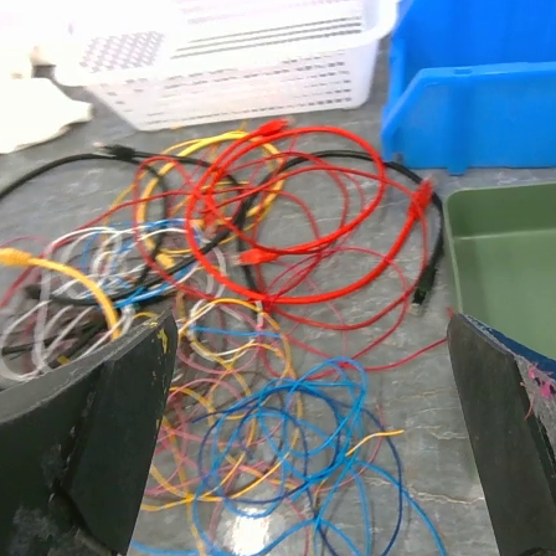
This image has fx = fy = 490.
1. Where is the white basket at (227,55) left-right relative to the gripper fingers, and how far? I need it in metres. A rough figure will do.
left: 0.08 meters
2. How far left/right must the TCP travel to sit in line with the blue bin at (495,97)? I need it in metres. A rough figure will do.
right: 0.14 meters
3. How much does the wrist need to advance for the fingertips to be even with the blue bin at (495,97)? I need it in metres. A rough figure will do.
0.26 meters
4. Please report the distance between the lens and the white basket at (227,55). I need it in metres. A rough figure will do.
0.44 meters
